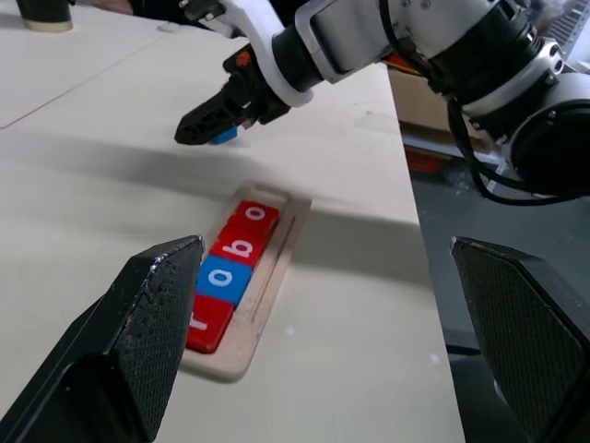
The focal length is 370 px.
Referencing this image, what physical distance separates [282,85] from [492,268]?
0.228m

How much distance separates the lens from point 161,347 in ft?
0.241

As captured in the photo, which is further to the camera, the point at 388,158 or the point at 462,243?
the point at 388,158

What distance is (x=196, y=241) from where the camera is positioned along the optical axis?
0.100 meters

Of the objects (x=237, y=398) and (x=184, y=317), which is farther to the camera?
(x=237, y=398)

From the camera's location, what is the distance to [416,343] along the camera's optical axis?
0.232m

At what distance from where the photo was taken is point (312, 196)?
0.337m

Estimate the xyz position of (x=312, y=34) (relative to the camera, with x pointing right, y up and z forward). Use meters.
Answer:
(0.010, 0.126, 0.249)

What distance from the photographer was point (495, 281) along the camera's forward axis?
0.082m

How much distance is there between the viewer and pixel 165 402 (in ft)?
0.244

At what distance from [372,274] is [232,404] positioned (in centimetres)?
13.6

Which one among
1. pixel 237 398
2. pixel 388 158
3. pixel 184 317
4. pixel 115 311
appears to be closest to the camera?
pixel 115 311

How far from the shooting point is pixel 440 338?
237 mm

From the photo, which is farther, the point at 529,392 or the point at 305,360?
the point at 305,360

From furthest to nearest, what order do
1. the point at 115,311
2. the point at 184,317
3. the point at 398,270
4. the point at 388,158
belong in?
the point at 388,158 → the point at 398,270 → the point at 184,317 → the point at 115,311

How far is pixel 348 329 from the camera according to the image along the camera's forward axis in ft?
0.757

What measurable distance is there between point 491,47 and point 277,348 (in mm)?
223

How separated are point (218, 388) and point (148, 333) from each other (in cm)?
13.7

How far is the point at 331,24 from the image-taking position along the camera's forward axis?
24.7 centimetres

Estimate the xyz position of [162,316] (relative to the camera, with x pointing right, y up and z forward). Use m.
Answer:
(-0.028, -0.020, 0.074)

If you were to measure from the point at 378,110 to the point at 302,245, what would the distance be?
1.082 ft

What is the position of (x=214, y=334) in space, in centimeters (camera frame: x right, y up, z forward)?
(-4.6, -6.4, 20.1)

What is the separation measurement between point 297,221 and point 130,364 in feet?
0.799
